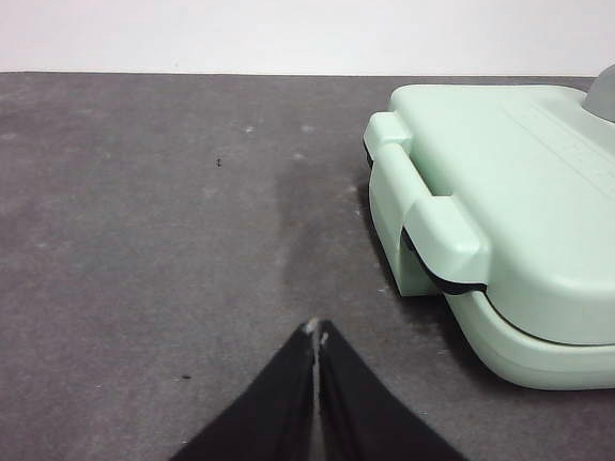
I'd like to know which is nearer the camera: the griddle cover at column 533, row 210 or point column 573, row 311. The closer one is point column 573, row 311.
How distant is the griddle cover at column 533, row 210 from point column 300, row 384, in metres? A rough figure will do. Somewhere around 0.18 metres.
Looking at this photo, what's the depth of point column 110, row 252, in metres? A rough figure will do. That's 0.33 metres.
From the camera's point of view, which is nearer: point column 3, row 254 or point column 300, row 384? I'd say point column 300, row 384.
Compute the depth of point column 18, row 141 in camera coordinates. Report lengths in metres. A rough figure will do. Close to 0.47 metres.
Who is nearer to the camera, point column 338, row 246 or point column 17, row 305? Should be point column 17, row 305.
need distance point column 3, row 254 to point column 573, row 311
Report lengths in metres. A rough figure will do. Close to 0.34 metres.
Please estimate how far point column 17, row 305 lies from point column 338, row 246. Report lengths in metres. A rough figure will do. That's roughly 0.20 metres.
